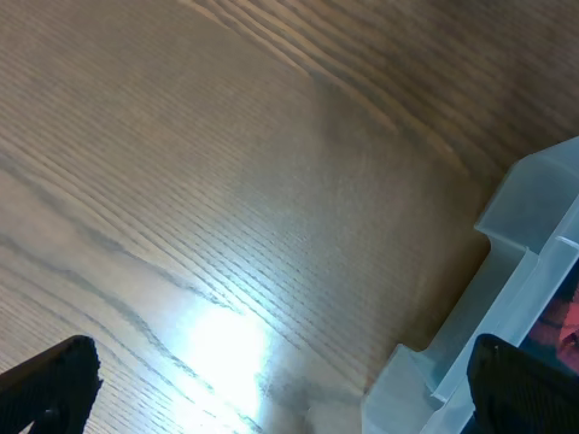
point (83, 370) vs point (480, 78) closest: Point (83, 370)
depth reading for point (513, 388): 74 mm
estimated depth of point (543, 116): 284 mm
measured depth of point (75, 84): 304 mm
depth to point (97, 221): 310 mm
line length point (543, 116) to point (75, 84): 354 mm
